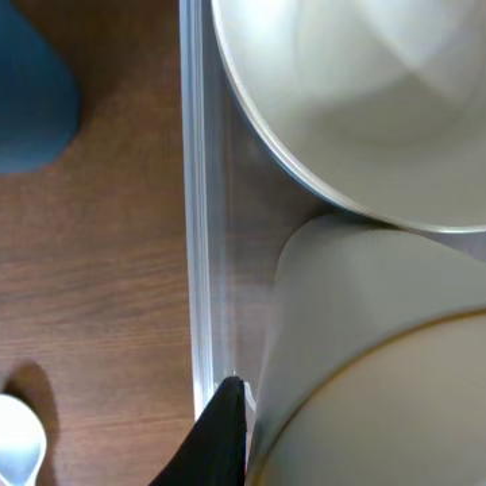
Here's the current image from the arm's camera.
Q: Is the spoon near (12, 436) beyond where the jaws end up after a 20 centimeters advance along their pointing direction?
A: no
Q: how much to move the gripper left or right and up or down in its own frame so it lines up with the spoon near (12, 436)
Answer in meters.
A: left 0.139 meters; down 0.125 meters
